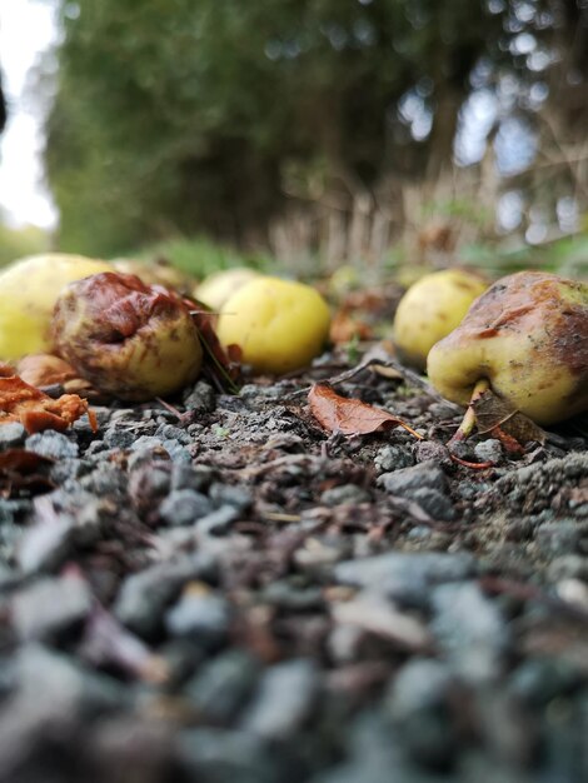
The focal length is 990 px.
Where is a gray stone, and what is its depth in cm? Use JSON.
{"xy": [405, 573], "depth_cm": 24.1}
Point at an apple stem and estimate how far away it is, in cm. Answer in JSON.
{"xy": [471, 412], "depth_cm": 34.8}
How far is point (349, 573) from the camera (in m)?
0.245
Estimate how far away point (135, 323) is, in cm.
37.3
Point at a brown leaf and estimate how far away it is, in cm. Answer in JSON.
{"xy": [349, 414], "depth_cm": 34.5}
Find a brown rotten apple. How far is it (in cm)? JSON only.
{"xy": [126, 335], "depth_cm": 37.2}
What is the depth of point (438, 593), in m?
0.237
